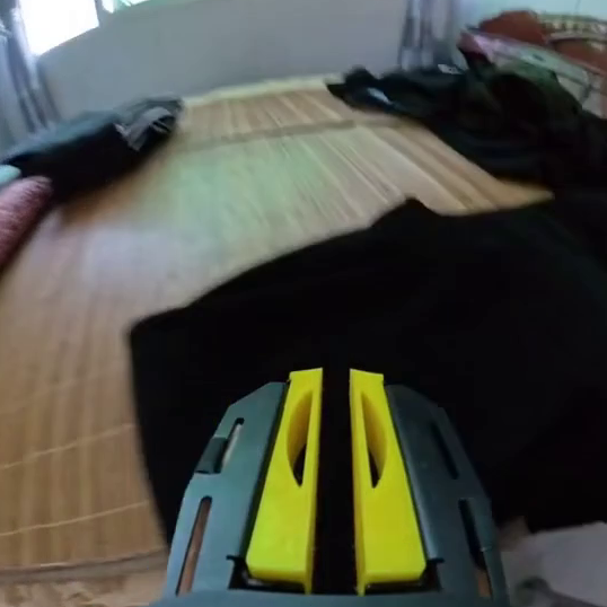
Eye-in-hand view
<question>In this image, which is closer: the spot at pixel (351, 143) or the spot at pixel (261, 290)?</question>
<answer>the spot at pixel (261, 290)</answer>
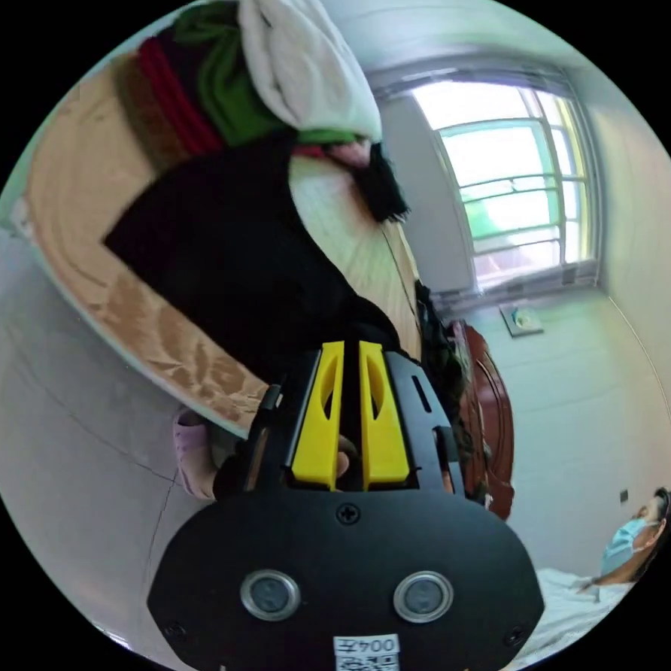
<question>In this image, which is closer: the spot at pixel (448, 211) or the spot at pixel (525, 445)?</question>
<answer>the spot at pixel (525, 445)</answer>
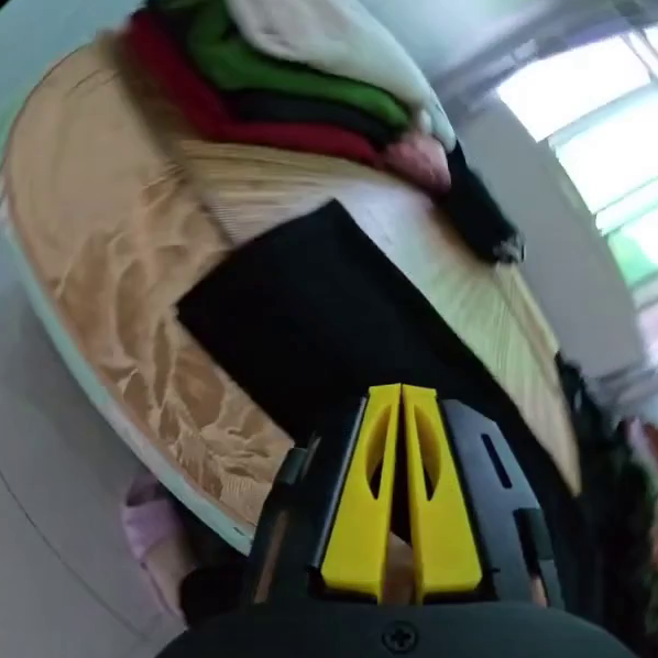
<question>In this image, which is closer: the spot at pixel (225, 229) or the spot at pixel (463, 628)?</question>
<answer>the spot at pixel (463, 628)</answer>
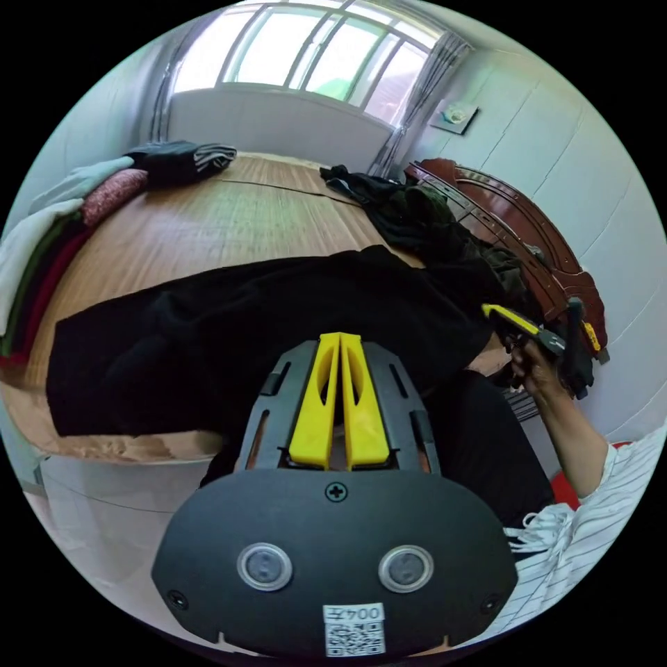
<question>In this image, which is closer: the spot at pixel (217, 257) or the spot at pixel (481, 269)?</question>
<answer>the spot at pixel (217, 257)</answer>
